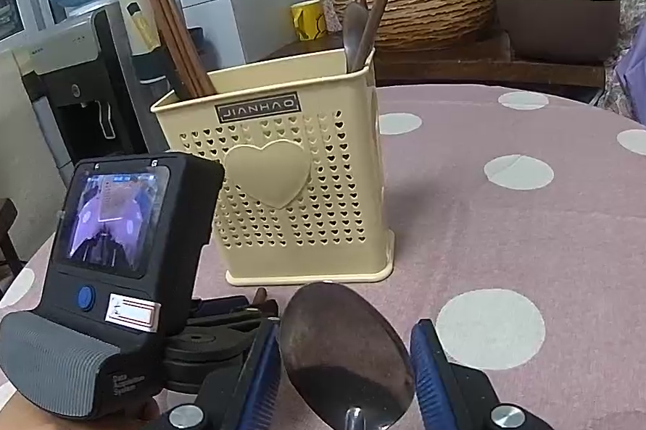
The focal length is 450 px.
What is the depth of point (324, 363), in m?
0.112
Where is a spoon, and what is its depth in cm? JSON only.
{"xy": [343, 355], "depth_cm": 11.3}
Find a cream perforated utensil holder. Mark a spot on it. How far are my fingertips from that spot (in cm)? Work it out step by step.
Where the fingertips would meet: at (350, 342), depth: about 12.9 cm
Cream perforated utensil holder: at (291, 129), depth: about 26.1 cm
Forward = object depth - fingertip depth = 26.1 - 12.9 = 13.2 cm
Right of the fingertips: about -3.4 cm
Down from the fingertips: about -9.0 cm
Total distance = sqrt(forward^2 + right^2 + down^2) = sqrt(13.2^2 + (-3.4)^2 + (-9.0)^2) = 16.3 cm
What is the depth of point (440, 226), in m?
0.366
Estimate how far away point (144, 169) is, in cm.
17.9
